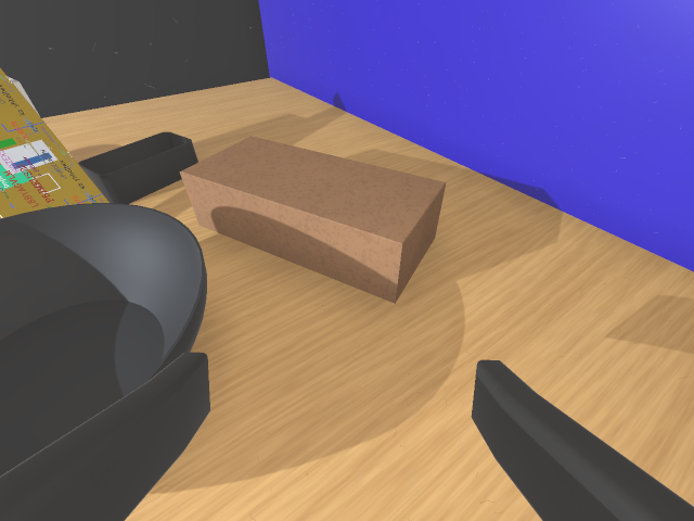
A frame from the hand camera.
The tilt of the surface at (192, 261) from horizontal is 66 degrees.
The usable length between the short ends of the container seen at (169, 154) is 11.6 centimetres.
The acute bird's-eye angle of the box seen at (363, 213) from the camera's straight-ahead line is 60 degrees.
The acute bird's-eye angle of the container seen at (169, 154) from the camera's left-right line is 55 degrees.
